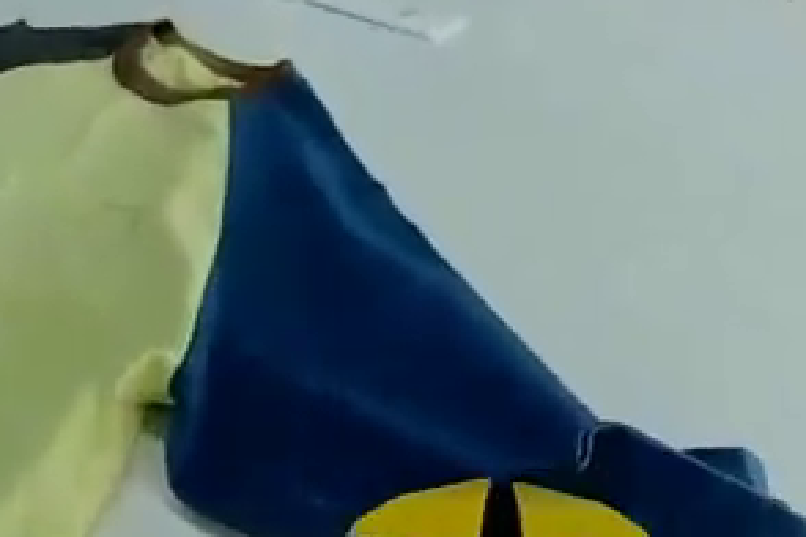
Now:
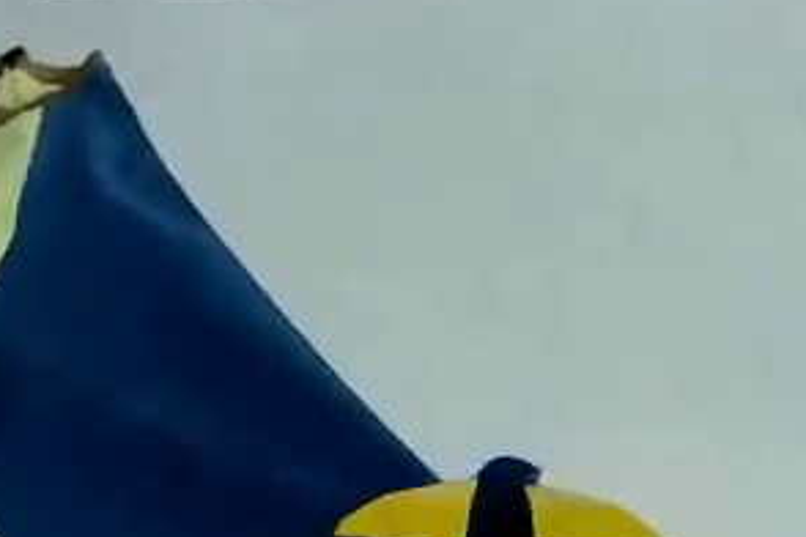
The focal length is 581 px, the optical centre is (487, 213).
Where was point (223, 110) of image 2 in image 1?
[400, 146]
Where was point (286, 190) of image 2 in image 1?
[485, 243]
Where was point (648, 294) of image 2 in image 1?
[785, 382]
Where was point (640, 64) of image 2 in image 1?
[757, 183]
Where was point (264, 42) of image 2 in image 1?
[425, 84]
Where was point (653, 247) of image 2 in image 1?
[786, 346]
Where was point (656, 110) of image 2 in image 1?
[775, 229]
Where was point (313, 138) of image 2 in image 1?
[501, 196]
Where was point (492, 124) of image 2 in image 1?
[654, 217]
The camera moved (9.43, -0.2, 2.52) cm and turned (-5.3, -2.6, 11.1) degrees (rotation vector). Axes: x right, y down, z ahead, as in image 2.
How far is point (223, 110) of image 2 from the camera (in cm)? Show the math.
In image 1: (400, 146)
Lens distortion: too large to triangulate
Estimated depth ≈ 27.1 cm
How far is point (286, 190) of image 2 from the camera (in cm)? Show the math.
In image 1: (485, 243)
Lens distortion: too large to triangulate
Estimated depth ≈ 23.0 cm
